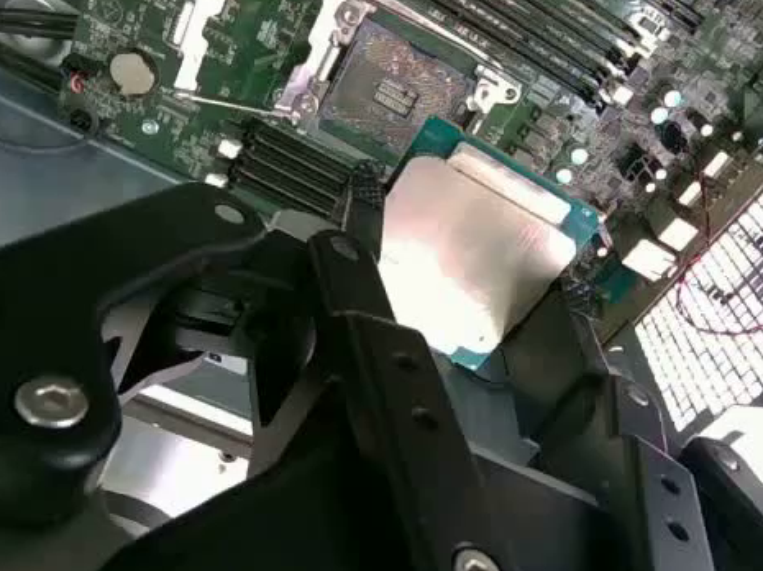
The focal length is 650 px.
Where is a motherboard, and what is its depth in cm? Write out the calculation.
Location: (593, 41)
Edges: (61, 105), (745, 105)
Span in the image = 745 - 61 = 684 px
Real span ≈ 33.1 cm
Distance from the camera = focal length · real span / span in the image = 650 · 33.1 / 684 = 31.5 cm
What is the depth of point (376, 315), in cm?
9.6
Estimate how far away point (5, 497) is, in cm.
5.7
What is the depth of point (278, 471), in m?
0.071
